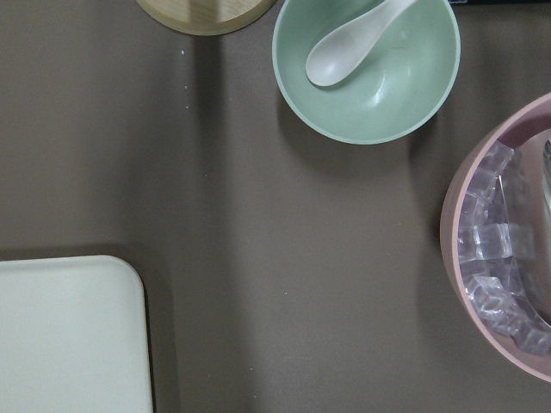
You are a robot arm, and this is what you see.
> Does the spot at (x=80, y=170) lie beyond 160 mm of the camera?
Yes.
> depth of the spot at (x=116, y=18)
342 mm.
> Say the depth of the spot at (x=121, y=186).
348 mm.
> Need depth of the spot at (x=385, y=128) from the camera.
306 mm.
> what is distance of the spot at (x=128, y=248) to the camera
350 mm.
> How far does the spot at (x=411, y=93) lie from the point of view of this shot?
319 mm.
